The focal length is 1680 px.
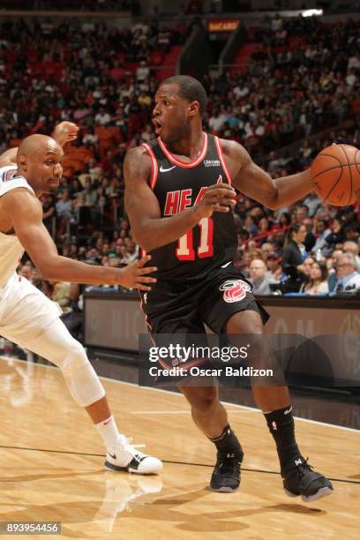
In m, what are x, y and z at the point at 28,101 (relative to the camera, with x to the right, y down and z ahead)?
(-4.58, -5.11, 50.94)

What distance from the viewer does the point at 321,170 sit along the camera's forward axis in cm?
865

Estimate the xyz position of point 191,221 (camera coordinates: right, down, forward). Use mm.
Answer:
(52, -211, 7371)

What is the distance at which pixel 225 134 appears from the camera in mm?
39906

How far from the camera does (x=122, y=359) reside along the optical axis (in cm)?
2416

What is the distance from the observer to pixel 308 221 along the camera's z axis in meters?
24.6

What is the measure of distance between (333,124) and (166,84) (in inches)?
1189

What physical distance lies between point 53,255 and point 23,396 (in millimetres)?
8640

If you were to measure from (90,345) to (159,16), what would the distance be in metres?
34.2

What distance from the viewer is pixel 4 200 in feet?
28.0

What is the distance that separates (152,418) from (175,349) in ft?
19.2

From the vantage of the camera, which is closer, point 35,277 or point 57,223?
point 35,277

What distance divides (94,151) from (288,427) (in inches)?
1492

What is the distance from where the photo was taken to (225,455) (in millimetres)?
8867

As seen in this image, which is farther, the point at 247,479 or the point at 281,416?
the point at 247,479

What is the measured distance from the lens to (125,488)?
9.14m

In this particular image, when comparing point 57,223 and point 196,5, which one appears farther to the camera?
point 196,5

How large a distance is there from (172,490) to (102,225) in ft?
97.9

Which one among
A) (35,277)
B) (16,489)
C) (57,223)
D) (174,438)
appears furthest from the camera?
(57,223)

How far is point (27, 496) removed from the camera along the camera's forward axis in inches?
344

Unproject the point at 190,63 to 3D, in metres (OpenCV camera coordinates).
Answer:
(0.33, -6.70, 54.50)

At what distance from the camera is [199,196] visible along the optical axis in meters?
8.41

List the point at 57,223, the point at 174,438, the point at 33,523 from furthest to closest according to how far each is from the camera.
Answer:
the point at 57,223 → the point at 174,438 → the point at 33,523
